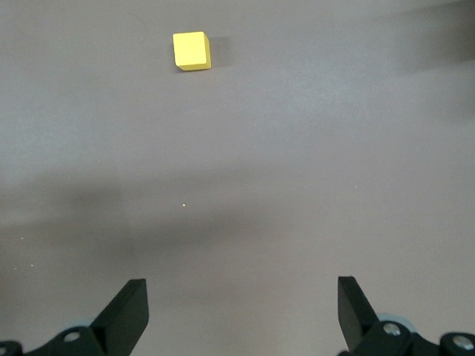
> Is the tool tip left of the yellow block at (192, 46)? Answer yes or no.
no
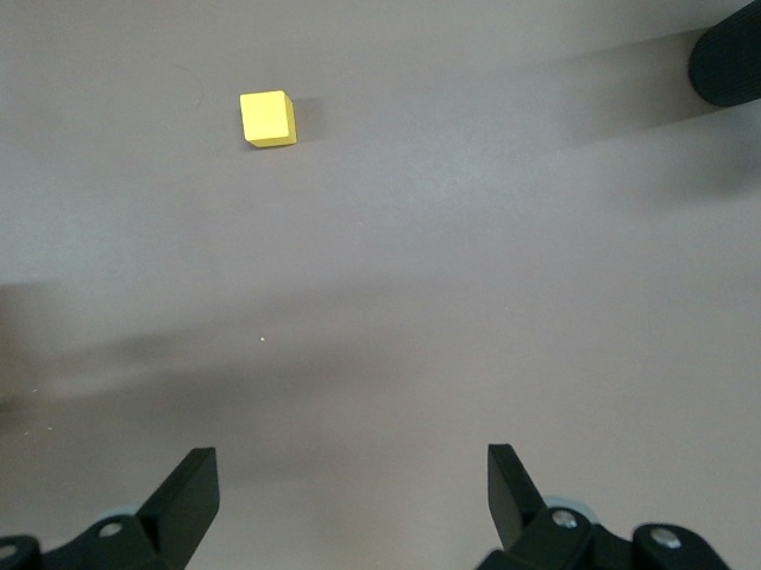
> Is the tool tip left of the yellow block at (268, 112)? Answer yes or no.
no
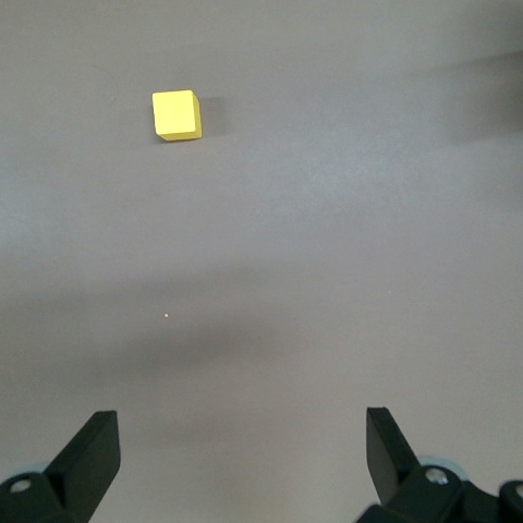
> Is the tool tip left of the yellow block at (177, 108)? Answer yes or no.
no
